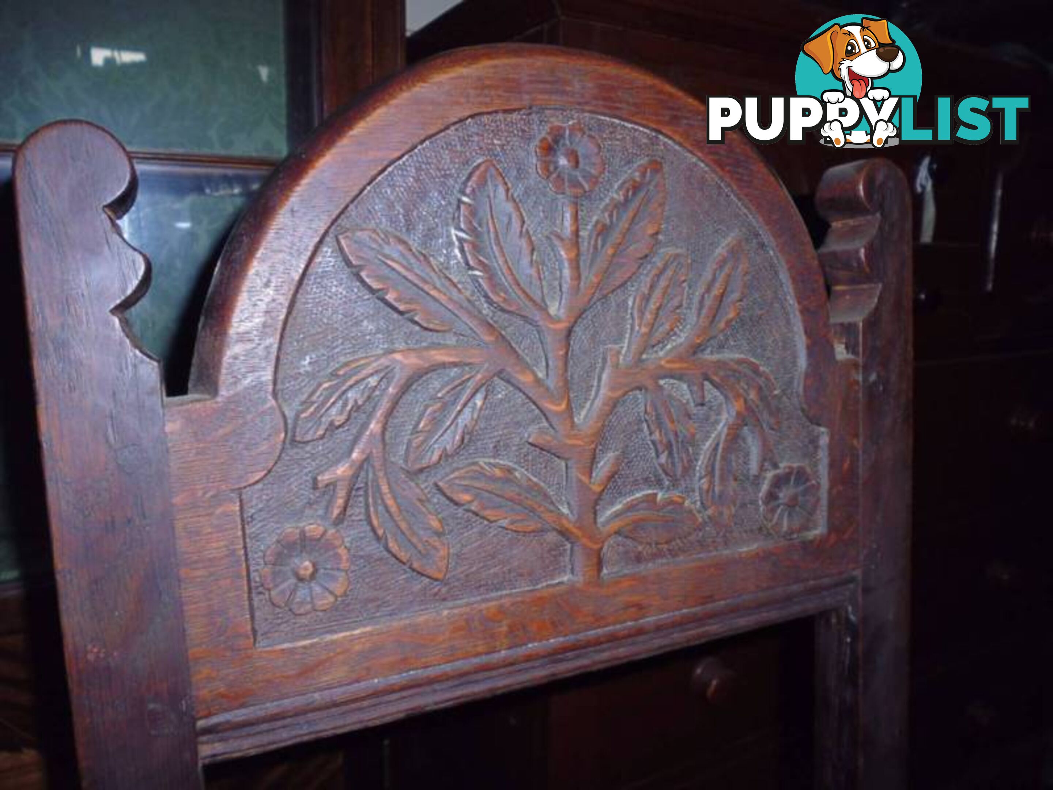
Give me the width of the wooden panel seen at 521,374, please. A rough figure will do.

400 mm

Estimate how far from the lens the wooden panel seen at 521,374 is. A rough figure will do.

620 mm

